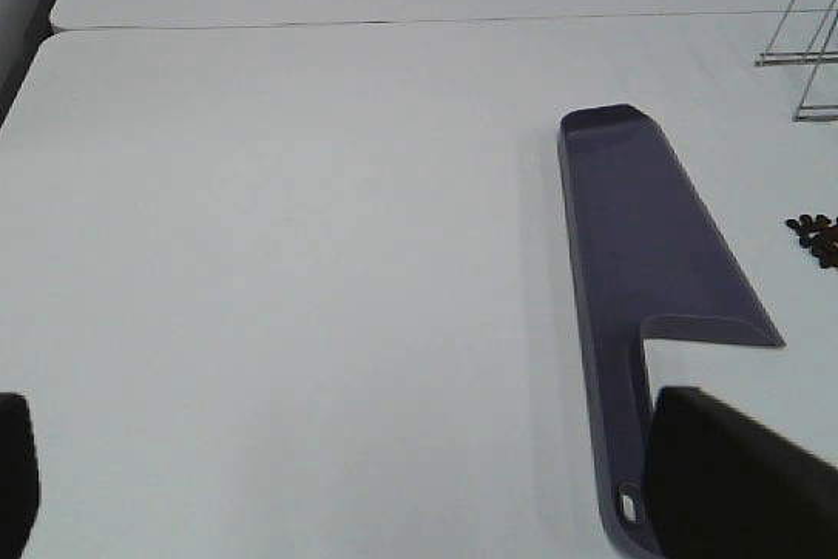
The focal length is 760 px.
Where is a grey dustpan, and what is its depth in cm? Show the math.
Location: (653, 230)
Endpoints: (581, 342), (771, 320)
Span in the image = √((771 − 581)² + (342 − 320)²) = 191 px
True span ≈ 11.2 cm
Depth = focal length × true span ÷ span in the image = 760 × 11.2 ÷ 191 = 44.6 cm
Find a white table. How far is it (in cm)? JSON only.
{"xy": [284, 215], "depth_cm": 51.1}
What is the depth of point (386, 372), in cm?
42.7
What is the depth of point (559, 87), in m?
0.595
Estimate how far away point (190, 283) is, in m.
0.474
